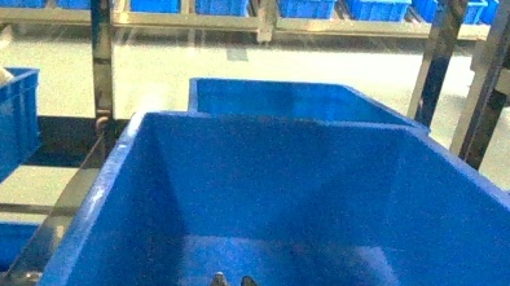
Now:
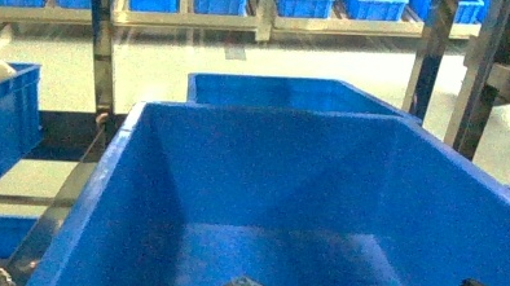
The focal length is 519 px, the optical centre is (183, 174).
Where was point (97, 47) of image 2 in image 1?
[97, 50]
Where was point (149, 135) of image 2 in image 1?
[149, 146]
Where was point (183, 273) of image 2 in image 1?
out of view
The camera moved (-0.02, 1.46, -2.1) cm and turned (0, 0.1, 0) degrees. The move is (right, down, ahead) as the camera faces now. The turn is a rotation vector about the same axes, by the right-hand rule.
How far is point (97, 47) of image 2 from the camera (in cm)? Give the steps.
Match in image 1: (97, 50)
Lens distortion: small
Without the rotation = (97, 50) rotated by (0, -0.1, 0) degrees = (96, 50)
Disparity in y = 50 - 47 = 3 px, too small to triangulate
Depth by eye: about 101.5 cm
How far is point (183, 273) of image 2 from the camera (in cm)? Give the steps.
Match in image 1: out of view, so can't triangulate
Depth by eye: about 60.3 cm
